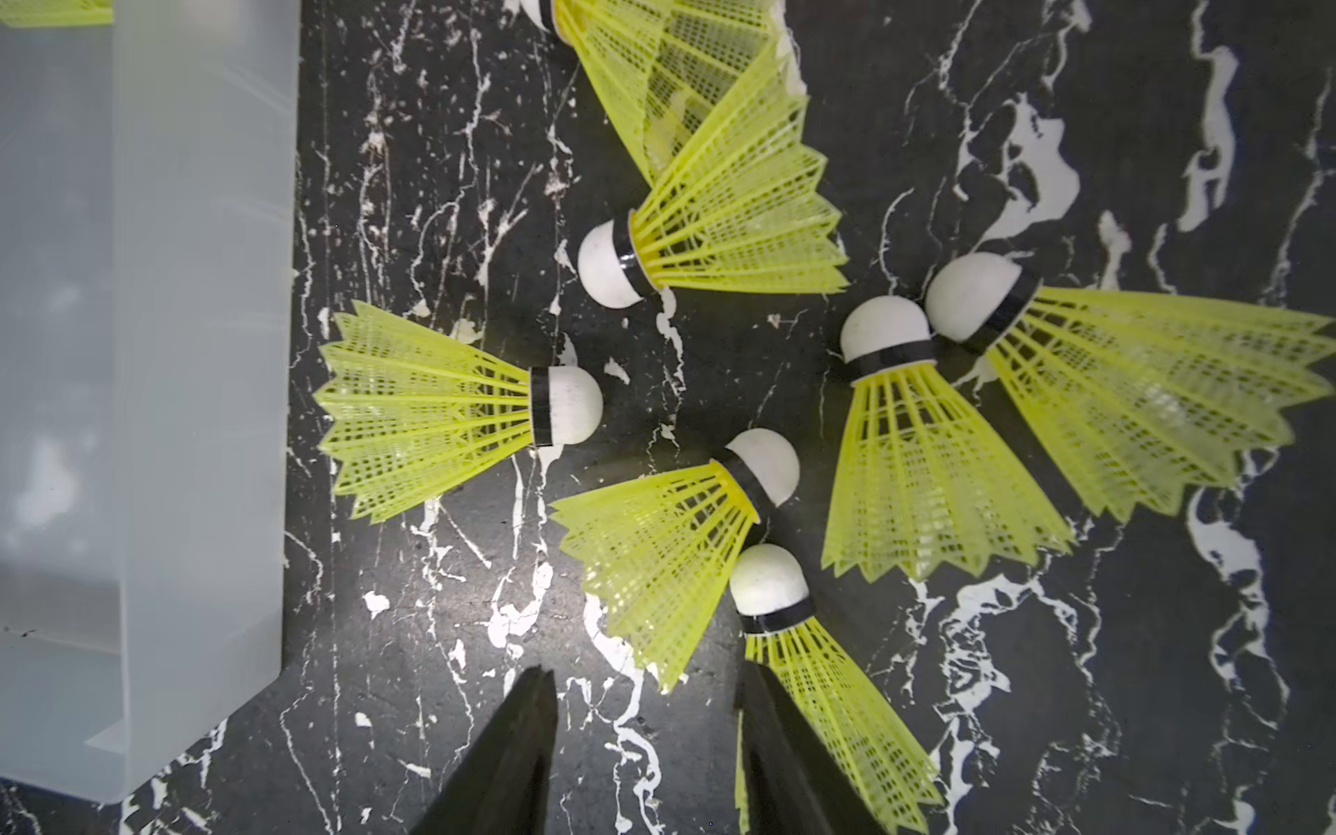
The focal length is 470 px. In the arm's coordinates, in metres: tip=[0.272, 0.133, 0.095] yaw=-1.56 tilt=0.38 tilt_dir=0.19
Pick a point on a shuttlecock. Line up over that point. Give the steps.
Shuttlecock: pixel (433, 410)
Where the gripper would land: (663, 576)
Gap right in the picture ~ -0.070 m
Gap up in the picture ~ 0.050 m
Picture right, in the arm's axes = (cos(yaw), sin(yaw)) = (cos(-1.56), sin(-1.56)) = (0.011, -1.000)
Picture up, in the arm's axes = (-sin(yaw), cos(yaw)) = (1.000, 0.011)
Move = gap right * picture right + gap up * picture up = -0.070 * (0.011, -1.000) + 0.050 * (1.000, 0.011) = (0.049, 0.071) m
New position = tip + move = (0.272, 0.133) + (0.049, 0.071) = (0.321, 0.204) m
Distance to move = sqrt(0.049**2 + 0.071**2) = 0.086 m
Lined up to begin with (within 0.02 m)? 0.086 >= 0.02, so no
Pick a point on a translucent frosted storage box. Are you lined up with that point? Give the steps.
Translucent frosted storage box: pixel (146, 108)
Where the gripper would land: (663, 576)
Gap right in the picture ~ -0.141 m
Gap up in the picture ~ 0.126 m
Picture right, in the arm's axes = (cos(yaw), sin(yaw)) = (cos(-1.56), sin(-1.56)) = (0.011, -1.000)
Picture up, in the arm's axes = (-sin(yaw), cos(yaw)) = (1.000, 0.011)
Move = gap right * picture right + gap up * picture up = -0.141 * (0.011, -1.000) + 0.126 * (1.000, 0.011) = (0.124, 0.142) m
New position = tip + move = (0.272, 0.133) + (0.124, 0.142) = (0.396, 0.275) m
Distance to move = sqrt(0.124**2 + 0.142**2) = 0.189 m
Lined up (within 0.02 m)? 0.189 >= 0.02, so no
